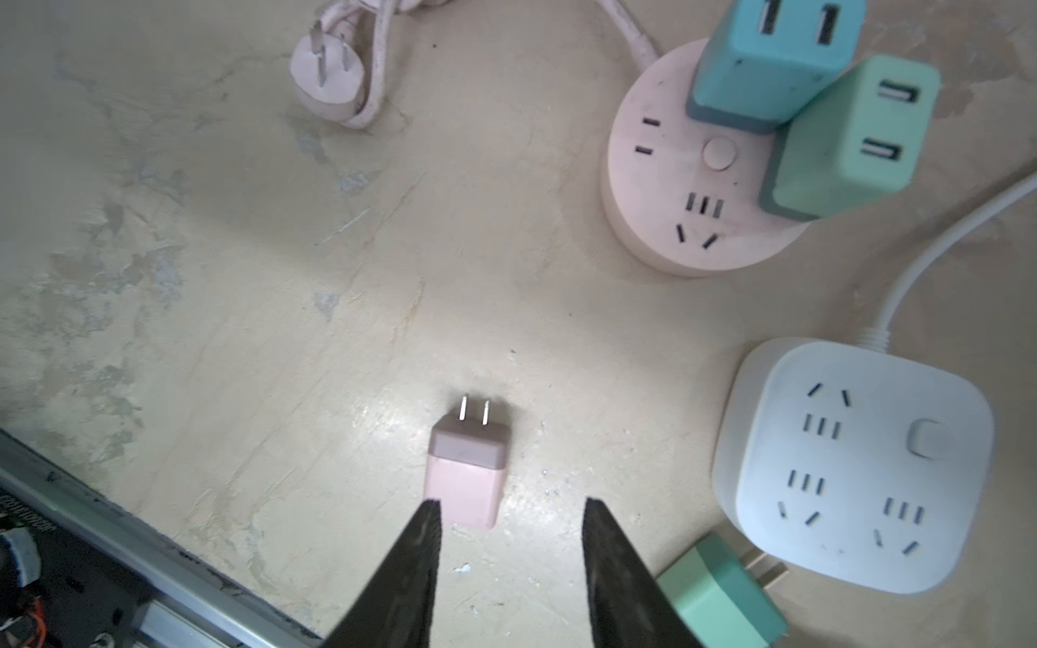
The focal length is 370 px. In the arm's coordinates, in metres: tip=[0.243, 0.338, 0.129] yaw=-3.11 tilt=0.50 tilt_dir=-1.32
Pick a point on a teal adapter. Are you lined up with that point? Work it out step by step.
Teal adapter: at (848, 149)
Where the gripper would land: (532, 418)
Error right in the picture ≈ 0.109 m
Error up in the picture ≈ 0.104 m
Picture right, in the arm's axes = (cos(yaw), sin(yaw)) = (cos(-3.11), sin(-3.11)) = (-1.000, -0.032)
Picture up, in the arm's axes = (-sin(yaw), cos(yaw)) = (0.032, -1.000)
Move = error right * picture right + error up * picture up = 0.109 * (-1.000, -0.032) + 0.104 * (0.032, -1.000) = (-0.106, -0.107) m
Goal = tip + move = (0.243, 0.338) + (-0.106, -0.107) = (0.137, 0.231) m
Length of the move = sqrt((-0.106)^2 + (-0.107)^2) = 0.151 m
Lined up (within 0.02 m)? 0.151 >= 0.02, so no
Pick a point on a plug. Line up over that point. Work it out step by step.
Plug: at (470, 441)
Where the gripper would land: (532, 418)
Error right in the picture ≈ -0.030 m
Error up in the picture ≈ -0.006 m
Picture right, in the arm's axes = (cos(yaw), sin(yaw)) = (cos(-3.11), sin(-3.11)) = (-1.000, -0.032)
Picture up, in the arm's axes = (-sin(yaw), cos(yaw)) = (0.032, -1.000)
Move = error right * picture right + error up * picture up = -0.030 * (-1.000, -0.032) + (-0.006) * (0.032, -1.000) = (0.030, 0.007) m
Goal = tip + move = (0.243, 0.338) + (0.030, 0.007) = (0.273, 0.345) m
Length of the move = sqrt(0.030^2 + 0.007^2) = 0.031 m
Lined up already (within 0.02 m)? 0.031 >= 0.02, so no
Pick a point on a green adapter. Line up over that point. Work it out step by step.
Green adapter: at (729, 613)
Where the gripper would land: (532, 418)
Error right in the picture ≈ 0.094 m
Error up in the picture ≈ -0.078 m
Picture right, in the arm's axes = (cos(yaw), sin(yaw)) = (cos(-3.11), sin(-3.11)) = (-1.000, -0.032)
Picture up, in the arm's axes = (-sin(yaw), cos(yaw)) = (0.032, -1.000)
Move = error right * picture right + error up * picture up = 0.094 * (-1.000, -0.032) + (-0.078) * (0.032, -1.000) = (-0.096, 0.075) m
Goal = tip + move = (0.243, 0.338) + (-0.096, 0.075) = (0.147, 0.413) m
Length of the move = sqrt((-0.096)^2 + 0.075^2) = 0.122 m
Lined up already (within 0.02 m)? 0.122 >= 0.02, so no
